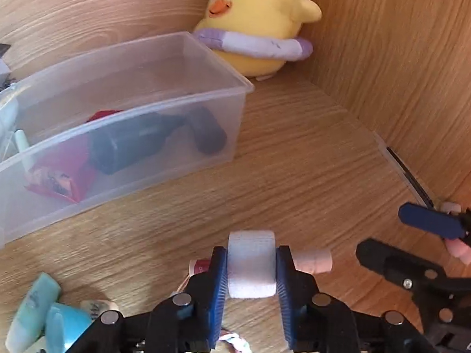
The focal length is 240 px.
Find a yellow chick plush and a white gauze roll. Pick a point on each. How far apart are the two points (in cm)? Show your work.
Yellow chick plush: at (257, 10), depth ≈ 21.4 cm
White gauze roll: at (251, 259), depth ≈ 12.2 cm
Difference across the image ≈ 23.8 cm
Depth difference = 21.4 - 12.2 = 9.2 cm
Total distance = √(difference across the image² + depth difference²) = √(23.8² + 9.2²) = 25.5 cm
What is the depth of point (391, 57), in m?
0.210
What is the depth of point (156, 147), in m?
0.154
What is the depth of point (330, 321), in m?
0.065
